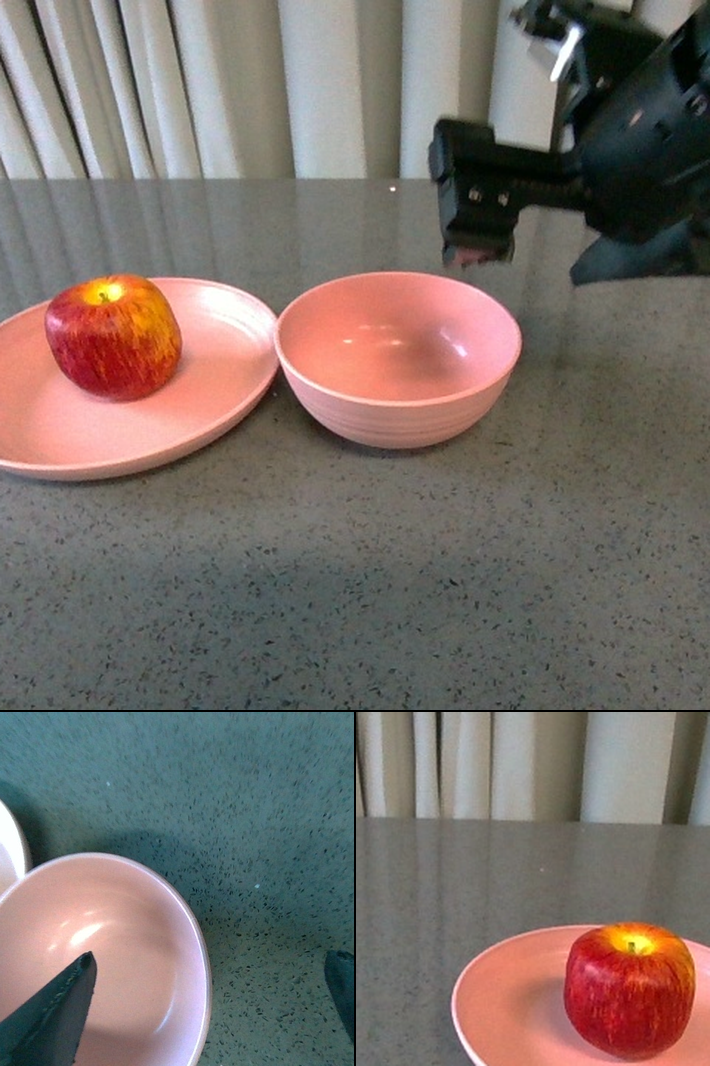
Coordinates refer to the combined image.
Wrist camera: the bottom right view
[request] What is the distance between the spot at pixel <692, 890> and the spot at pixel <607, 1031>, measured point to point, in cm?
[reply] Around 29.8 cm.
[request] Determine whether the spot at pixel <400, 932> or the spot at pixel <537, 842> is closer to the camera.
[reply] The spot at pixel <400, 932>.
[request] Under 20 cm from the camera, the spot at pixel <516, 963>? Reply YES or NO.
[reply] NO.
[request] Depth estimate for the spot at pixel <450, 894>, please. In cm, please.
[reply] Around 53.7 cm.
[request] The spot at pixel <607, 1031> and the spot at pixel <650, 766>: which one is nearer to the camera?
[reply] The spot at pixel <607, 1031>.
